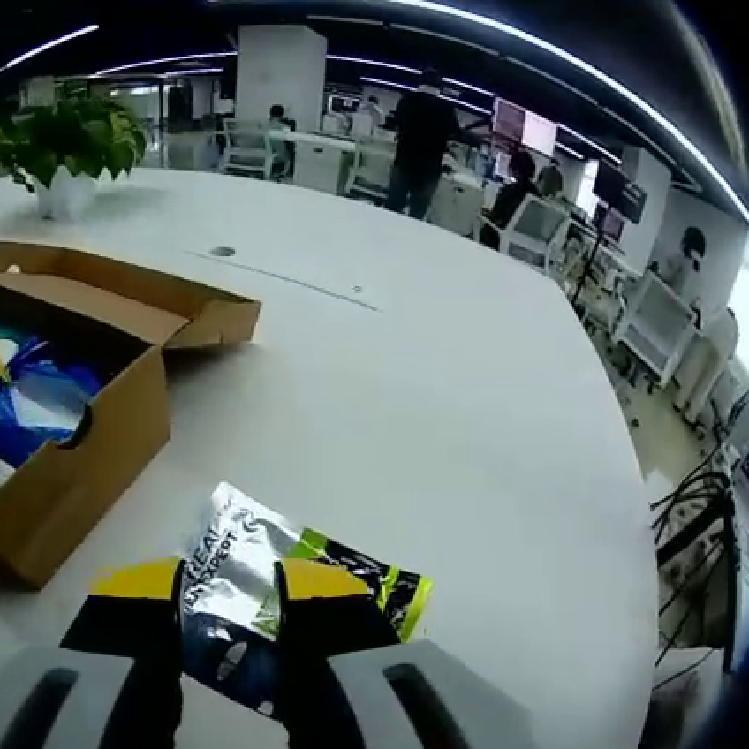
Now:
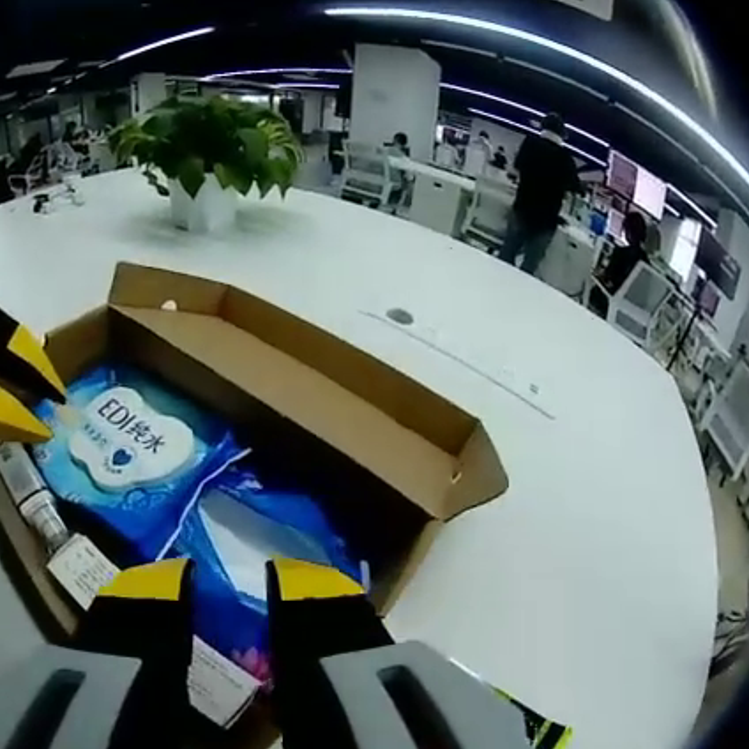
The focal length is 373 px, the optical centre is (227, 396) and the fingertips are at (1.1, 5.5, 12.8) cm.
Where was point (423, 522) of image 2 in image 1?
[149, 352]
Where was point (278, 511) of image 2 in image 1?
[63, 374]
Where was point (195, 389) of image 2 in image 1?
[26, 319]
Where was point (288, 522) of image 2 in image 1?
[66, 379]
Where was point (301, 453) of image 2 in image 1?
[89, 344]
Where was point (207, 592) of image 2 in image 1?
[3, 427]
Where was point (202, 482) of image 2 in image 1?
[11, 365]
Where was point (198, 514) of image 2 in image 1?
[8, 387]
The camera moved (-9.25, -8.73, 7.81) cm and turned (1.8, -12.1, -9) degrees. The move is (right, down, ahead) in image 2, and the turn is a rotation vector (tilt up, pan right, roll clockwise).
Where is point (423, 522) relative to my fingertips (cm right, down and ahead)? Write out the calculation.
Match in image 1: (149, 352)
Lens distortion: too large to triangulate
Estimated depth ≈ 15.9 cm
Right of the camera ≈ 9.7 cm
Down from the camera ≈ 6.2 cm
Offset = (right, down, depth) - fingertips = (9.7, 6.2, 15.9) - (1.1, 5.5, 12.8) = (8.6, 0.7, 3.1) cm
Is that point where the fingertips would close? no
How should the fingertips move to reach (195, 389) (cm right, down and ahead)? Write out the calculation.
Match in image 1: (26, 319)
Lens distortion: too large to triangulate
Estimated depth ≈ 26.1 cm
Right of the camera = (x - centre x) × depth / focal length = (195 - 227) × 26.1 / 373 = -2.2 cm
Down from the camera = (y - centre y) × depth / focal length = (389 - 396) × 26.1 / 373 = -0.5 cm
Offset = (right, down, depth) - fingertips = (-2.2, -0.5, 26.1) - (1.1, 5.5, 12.8) = (-3.3, -6.0, 13.3) cm
Is that point where the fingertips would close? no
